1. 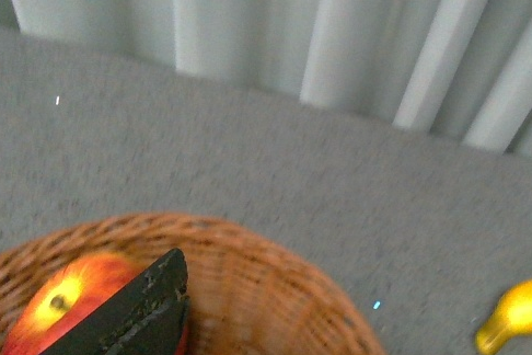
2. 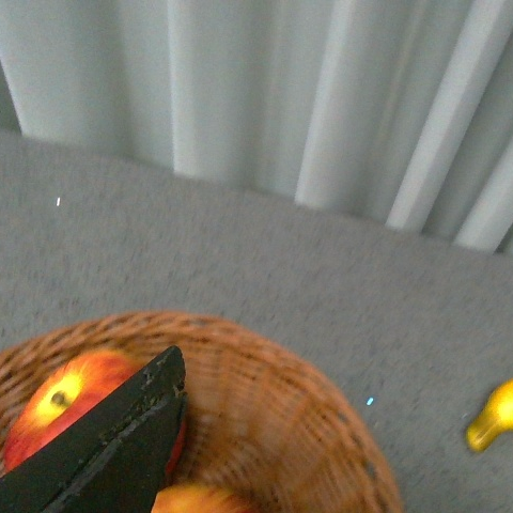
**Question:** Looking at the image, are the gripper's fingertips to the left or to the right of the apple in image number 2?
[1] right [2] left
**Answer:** 1

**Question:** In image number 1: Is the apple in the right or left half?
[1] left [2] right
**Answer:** 1

